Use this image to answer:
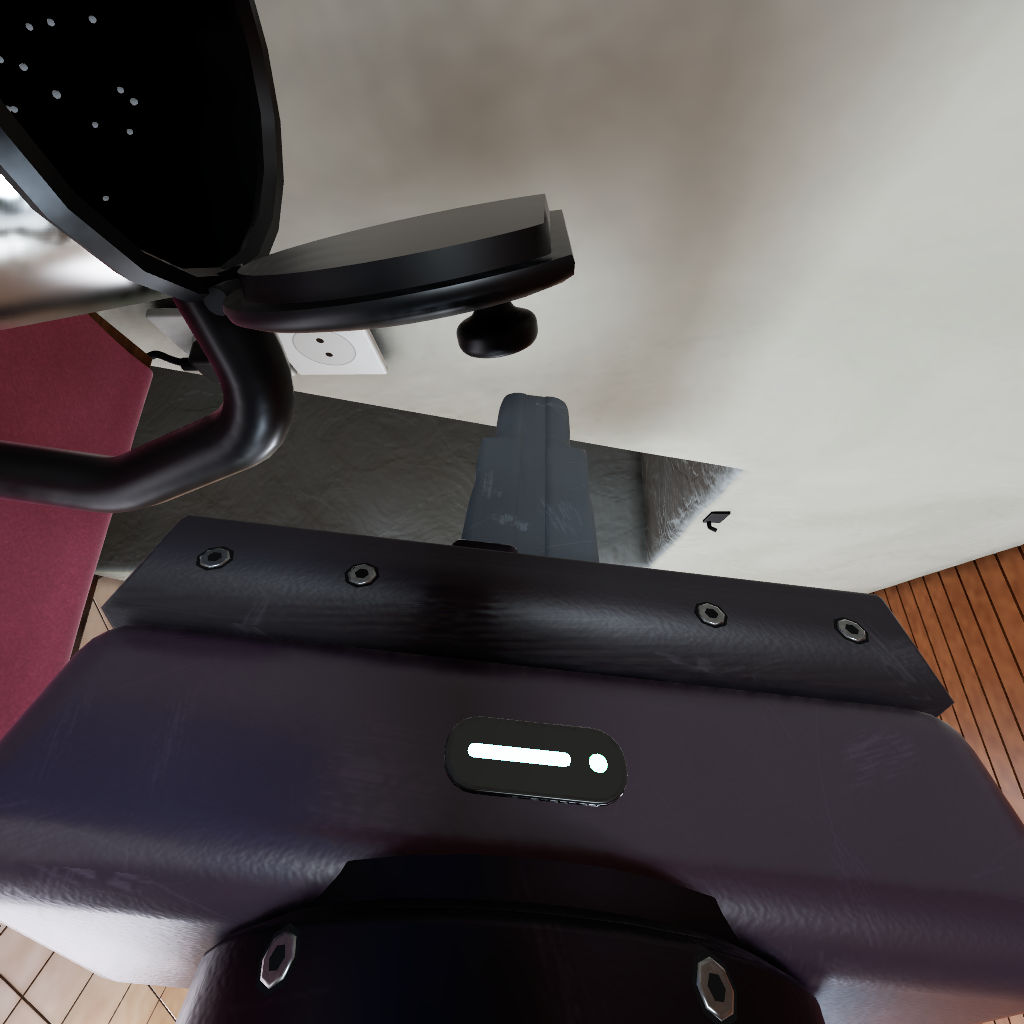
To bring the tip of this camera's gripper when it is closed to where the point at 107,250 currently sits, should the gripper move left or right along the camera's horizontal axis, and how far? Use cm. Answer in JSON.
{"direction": "left", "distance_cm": 9.0}

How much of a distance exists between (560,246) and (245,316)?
68mm

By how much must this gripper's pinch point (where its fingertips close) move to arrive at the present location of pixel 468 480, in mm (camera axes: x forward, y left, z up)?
(1297, 131, 62)

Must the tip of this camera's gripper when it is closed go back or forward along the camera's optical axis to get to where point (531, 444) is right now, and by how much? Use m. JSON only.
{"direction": "back", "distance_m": 0.030}

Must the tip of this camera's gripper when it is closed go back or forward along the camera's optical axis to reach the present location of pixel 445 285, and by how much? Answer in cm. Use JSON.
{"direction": "back", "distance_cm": 6.8}

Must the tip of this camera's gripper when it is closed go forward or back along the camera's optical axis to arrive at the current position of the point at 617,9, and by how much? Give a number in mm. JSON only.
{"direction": "forward", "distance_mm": 60}

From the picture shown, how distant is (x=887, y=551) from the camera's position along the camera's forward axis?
1163 millimetres

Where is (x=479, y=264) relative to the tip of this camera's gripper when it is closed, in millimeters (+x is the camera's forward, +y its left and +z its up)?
(-65, 12, 19)

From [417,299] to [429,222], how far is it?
0.069 metres

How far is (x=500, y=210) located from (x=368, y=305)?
0.222ft

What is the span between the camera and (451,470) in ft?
4.824

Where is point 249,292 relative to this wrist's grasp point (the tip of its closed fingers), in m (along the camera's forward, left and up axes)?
(-0.047, 0.065, 0.021)

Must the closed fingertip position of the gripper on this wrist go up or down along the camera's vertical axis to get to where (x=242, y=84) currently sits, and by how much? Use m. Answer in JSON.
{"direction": "up", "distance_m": 0.109}

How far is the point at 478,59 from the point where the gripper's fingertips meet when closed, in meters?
0.202

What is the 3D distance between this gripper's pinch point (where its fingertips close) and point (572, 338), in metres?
0.305

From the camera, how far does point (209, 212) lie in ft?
0.561

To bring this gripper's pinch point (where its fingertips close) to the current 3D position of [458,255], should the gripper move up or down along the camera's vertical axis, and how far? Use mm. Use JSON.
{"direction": "up", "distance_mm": 20}

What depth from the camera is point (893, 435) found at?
61.0cm

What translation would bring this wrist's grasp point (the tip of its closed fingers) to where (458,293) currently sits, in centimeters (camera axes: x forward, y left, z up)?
(-6.9, 1.6, 1.2)

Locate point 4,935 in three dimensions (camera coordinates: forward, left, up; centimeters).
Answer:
(124.1, 124.2, -103.7)
